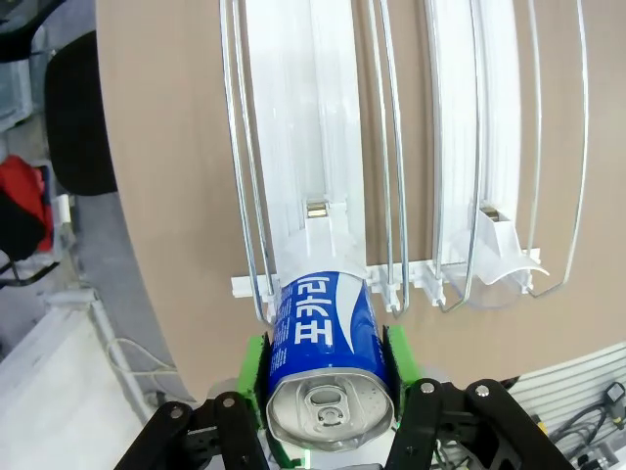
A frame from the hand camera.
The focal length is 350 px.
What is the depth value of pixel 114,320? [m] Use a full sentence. The z-distance from the camera to pixel 114,320 is 1.369 metres.
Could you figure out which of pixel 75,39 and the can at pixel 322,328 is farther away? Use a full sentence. Between pixel 75,39 and the can at pixel 322,328, the one lying at greater depth is pixel 75,39.
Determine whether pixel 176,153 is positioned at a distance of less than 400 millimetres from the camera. Yes.
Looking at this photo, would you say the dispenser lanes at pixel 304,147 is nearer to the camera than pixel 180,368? Yes.
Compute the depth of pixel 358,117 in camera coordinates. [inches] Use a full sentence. Pixel 358,117 appears at a camera distance of 8.4 inches.
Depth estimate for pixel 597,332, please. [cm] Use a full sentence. From the viewpoint of this photo, pixel 597,332 is 29.5 centimetres away.
